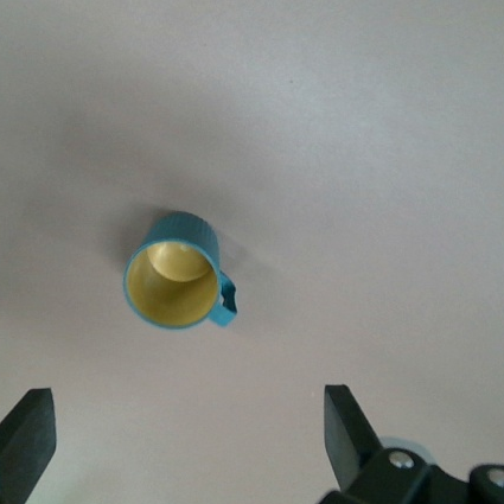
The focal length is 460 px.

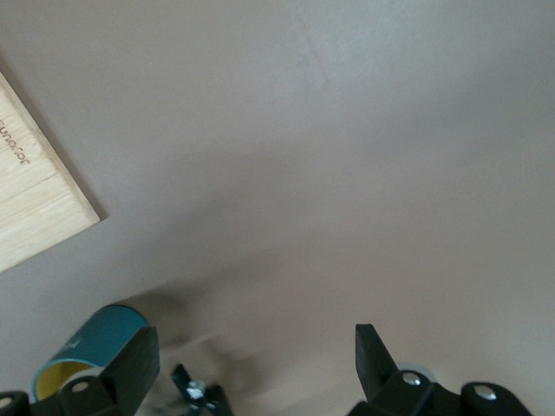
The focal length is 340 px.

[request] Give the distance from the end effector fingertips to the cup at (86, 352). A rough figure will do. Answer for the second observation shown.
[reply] Roughly 25 cm
